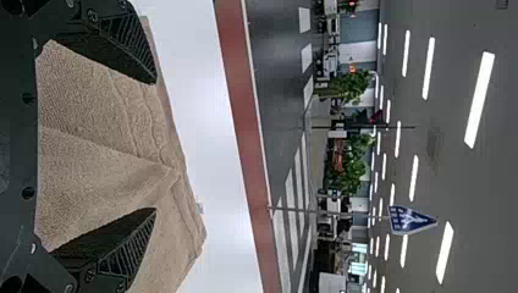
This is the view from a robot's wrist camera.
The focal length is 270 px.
Okay, and how long is the blue triangular sign? Answer: ~50 cm
